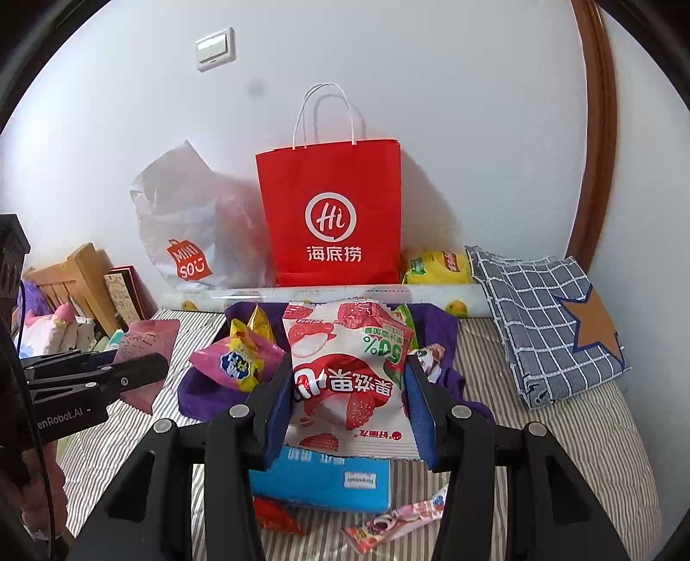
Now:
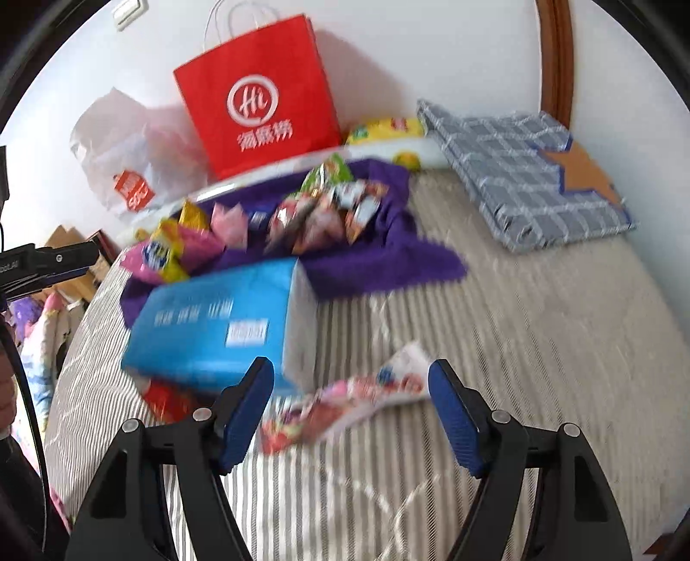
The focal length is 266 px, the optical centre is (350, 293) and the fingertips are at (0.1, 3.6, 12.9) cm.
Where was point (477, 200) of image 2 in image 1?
[510, 360]
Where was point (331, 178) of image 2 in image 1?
[401, 330]
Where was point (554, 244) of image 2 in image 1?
[561, 400]
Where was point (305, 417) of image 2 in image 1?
[389, 529]
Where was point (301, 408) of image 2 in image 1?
[386, 524]
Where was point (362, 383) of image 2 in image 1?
[423, 506]
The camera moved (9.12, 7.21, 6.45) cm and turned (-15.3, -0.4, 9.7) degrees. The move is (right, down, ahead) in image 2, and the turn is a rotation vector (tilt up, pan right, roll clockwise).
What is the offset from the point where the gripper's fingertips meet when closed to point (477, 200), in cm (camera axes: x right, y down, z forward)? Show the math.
Match in image 1: (510, 360)
Lens distortion: too large to triangulate
Estimated depth ~ 25.8 cm
Right of the camera ~ 14.1 cm
Down from the camera ~ -10.3 cm
Offset = (right, down, depth) - fingertips = (14.1, -10.3, 25.8) - (0.1, 3.6, 12.9) = (14.0, -13.9, 12.9) cm
Would closing now pinch that exact spot? no
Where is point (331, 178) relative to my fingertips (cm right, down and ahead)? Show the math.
Match in image 1: (401, 330)
Lens distortion: small
With the camera's turn undone = (401, 330) rotated by (15.3, 0.4, -9.7) degrees = (403, 250)
Shift in x = 403 - 331 = 72 px
Pixels from centre = 403 - 350 = 53 px
Depth = (focal length * move right - pixels from centre * move ahead) / shift = (266 * 9.12 - 53 * 6.45) / 72 = (2425.92 - 341.85) / 72 = 2084.07 / 72 = 28.9 cm
Right of the camera ~ -2.3 cm
Down from the camera ~ -13.4 cm
Offset = (right, down, depth) - fingertips = (-2.3, -13.4, 28.9) - (0.1, 3.6, 12.9) = (-2.4, -17.0, 16.0) cm
Would closing now pinch that exact spot? no
